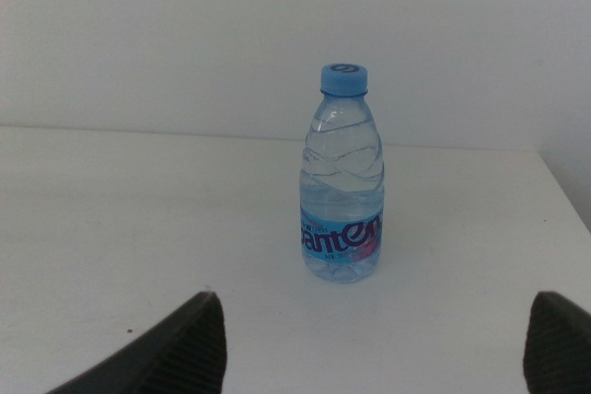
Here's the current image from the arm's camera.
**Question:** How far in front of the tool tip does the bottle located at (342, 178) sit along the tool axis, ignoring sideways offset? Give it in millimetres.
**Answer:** 227 mm.

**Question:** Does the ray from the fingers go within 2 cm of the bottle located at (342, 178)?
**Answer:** No.

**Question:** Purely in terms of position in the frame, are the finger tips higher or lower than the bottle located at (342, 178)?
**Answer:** Lower.

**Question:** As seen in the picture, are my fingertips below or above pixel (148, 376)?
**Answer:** Above.

